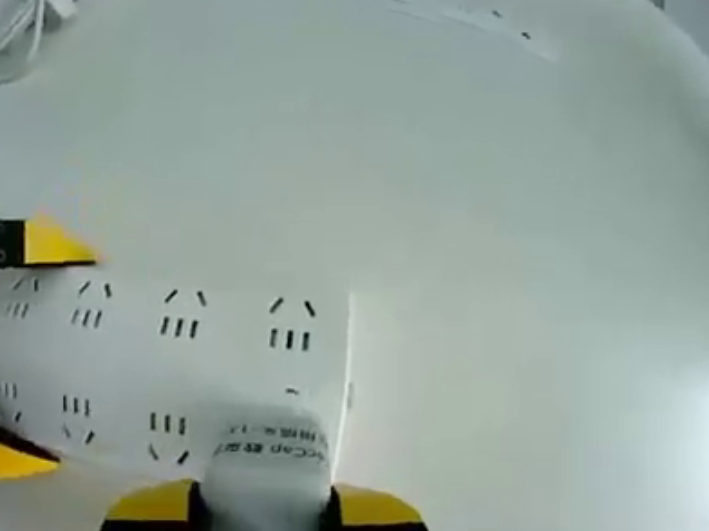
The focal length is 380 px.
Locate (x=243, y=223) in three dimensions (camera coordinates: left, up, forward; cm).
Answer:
(5.5, 2.2, 18.7)

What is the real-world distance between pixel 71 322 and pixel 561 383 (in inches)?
10.03

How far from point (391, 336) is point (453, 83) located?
0.585 feet

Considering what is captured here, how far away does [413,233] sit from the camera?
19.9 cm

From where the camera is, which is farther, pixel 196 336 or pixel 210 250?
pixel 210 250

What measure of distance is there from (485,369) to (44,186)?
0.912 feet

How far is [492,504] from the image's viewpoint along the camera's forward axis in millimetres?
165

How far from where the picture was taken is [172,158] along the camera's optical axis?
0.634 feet

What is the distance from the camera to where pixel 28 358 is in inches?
4.87

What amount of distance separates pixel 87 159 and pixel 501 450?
0.951 feet

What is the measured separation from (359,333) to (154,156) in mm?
150

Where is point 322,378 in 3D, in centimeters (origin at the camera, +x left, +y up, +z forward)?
(1.2, -4.4, 14.3)

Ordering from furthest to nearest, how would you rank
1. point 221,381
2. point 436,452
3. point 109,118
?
point 109,118 > point 436,452 > point 221,381

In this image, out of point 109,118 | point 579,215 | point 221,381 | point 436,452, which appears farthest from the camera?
point 579,215

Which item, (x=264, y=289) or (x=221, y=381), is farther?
(x=264, y=289)

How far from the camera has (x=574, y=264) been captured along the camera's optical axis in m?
0.212

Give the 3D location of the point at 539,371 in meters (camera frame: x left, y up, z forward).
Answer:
(-0.105, -0.053, 0.189)

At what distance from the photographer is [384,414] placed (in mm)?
170

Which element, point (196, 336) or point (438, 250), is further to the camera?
point (438, 250)

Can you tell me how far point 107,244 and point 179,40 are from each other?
165 millimetres

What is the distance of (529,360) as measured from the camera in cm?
19.0

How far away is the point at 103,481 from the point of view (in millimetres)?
137

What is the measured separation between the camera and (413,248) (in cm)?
19.6
